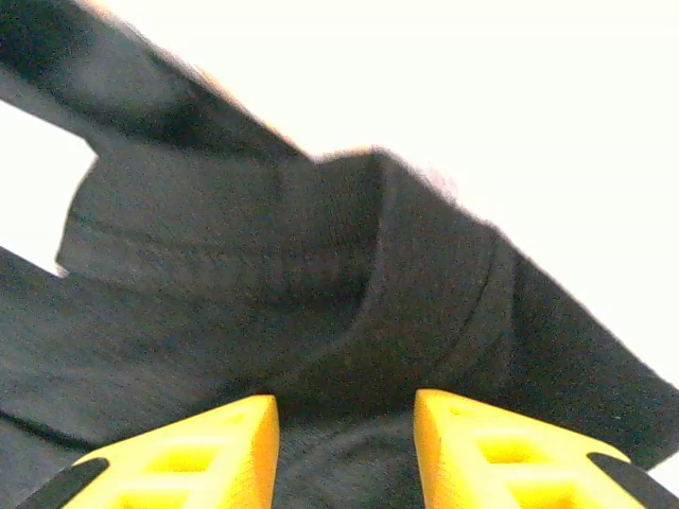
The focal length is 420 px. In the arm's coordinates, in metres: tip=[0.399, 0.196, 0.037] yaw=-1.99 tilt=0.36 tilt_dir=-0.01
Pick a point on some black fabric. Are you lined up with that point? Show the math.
Black fabric: pixel (241, 267)
Where the gripper would land: (347, 404)
Offset right in the image ~ -0.023 m
Offset up in the image ~ 0.032 m
Image right, in the arm's axes = (cos(yaw), sin(yaw)) = (cos(-1.99), sin(-1.99)) = (-0.407, -0.913)
Image up, in the arm's axes = (-sin(yaw), cos(yaw)) = (0.913, -0.407)
Move = offset right * image right + offset up * image up = -0.023 * (-0.407, -0.913) + 0.032 * (0.913, -0.407) = (0.039, 0.008) m
Goal = tip + move = (0.399, 0.196) + (0.039, 0.008) = (0.438, 0.204) m
Length of the move = sqrt(0.039**2 + 0.008**2) = 0.040 m
Lined up (within 0.02 m)? 0.040 >= 0.02, so no
